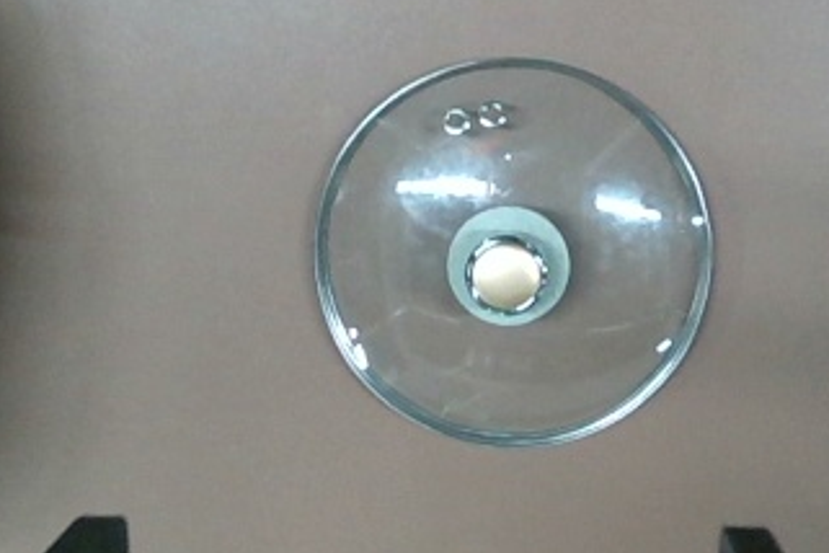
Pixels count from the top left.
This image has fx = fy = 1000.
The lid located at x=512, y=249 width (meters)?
around 0.240 m
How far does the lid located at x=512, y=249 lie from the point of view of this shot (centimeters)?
around 55.2 cm
